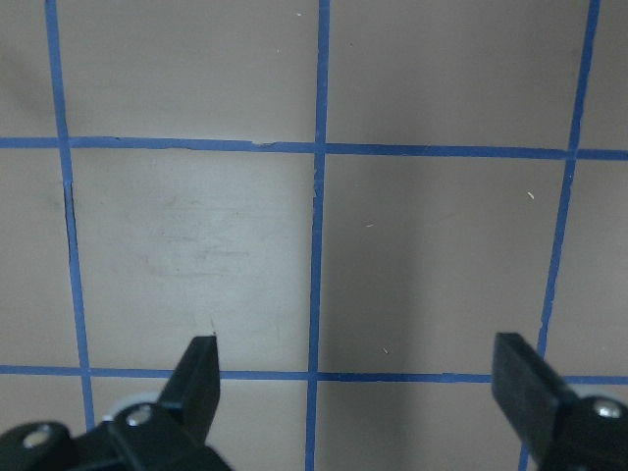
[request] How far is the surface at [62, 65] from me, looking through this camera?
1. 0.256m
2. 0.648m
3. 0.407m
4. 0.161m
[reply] 3. 0.407m
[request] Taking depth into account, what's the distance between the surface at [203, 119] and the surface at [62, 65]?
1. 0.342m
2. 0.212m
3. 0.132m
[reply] 3. 0.132m
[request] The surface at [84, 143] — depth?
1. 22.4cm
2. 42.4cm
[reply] 2. 42.4cm
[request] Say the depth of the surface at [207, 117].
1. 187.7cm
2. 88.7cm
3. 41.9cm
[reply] 3. 41.9cm
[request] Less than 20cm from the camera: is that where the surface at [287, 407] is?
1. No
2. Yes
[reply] 1. No
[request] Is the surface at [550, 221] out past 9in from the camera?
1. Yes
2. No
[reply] 1. Yes
